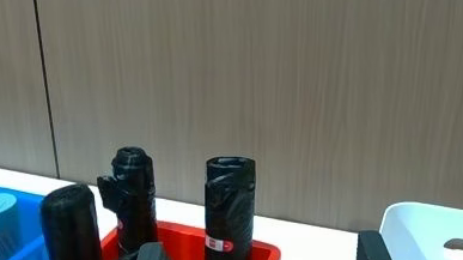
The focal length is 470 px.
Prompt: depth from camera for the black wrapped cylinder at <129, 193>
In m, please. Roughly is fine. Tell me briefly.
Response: I'd estimate 0.44 metres.

